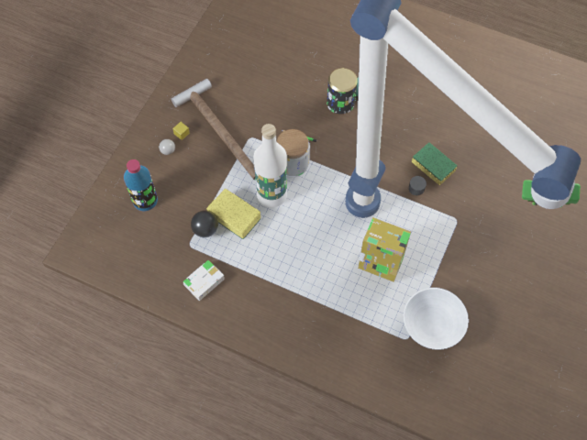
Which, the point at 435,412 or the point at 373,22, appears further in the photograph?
the point at 435,412

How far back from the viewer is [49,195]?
302.5cm

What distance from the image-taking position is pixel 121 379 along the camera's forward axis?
2.724 metres

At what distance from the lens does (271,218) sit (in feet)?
6.776

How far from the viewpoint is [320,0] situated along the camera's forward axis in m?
2.371

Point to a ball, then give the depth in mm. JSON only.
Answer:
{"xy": [204, 224], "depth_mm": 1988}

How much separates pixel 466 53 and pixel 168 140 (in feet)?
2.787

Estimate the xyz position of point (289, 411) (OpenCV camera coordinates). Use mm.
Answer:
(-13, 614, 2678)

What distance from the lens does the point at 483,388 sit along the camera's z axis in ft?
6.159

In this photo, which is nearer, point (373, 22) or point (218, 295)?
point (373, 22)

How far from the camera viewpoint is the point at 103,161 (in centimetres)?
308.7

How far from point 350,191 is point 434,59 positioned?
66.4 centimetres

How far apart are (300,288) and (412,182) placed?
390 millimetres

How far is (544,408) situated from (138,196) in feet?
3.469

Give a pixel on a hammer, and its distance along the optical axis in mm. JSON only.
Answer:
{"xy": [214, 122], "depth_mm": 2161}

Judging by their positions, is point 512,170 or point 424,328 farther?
point 512,170

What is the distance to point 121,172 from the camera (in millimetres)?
2124

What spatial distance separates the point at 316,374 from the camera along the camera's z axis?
6.206ft

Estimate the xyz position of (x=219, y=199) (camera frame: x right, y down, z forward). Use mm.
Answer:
(-181, -51, 2045)
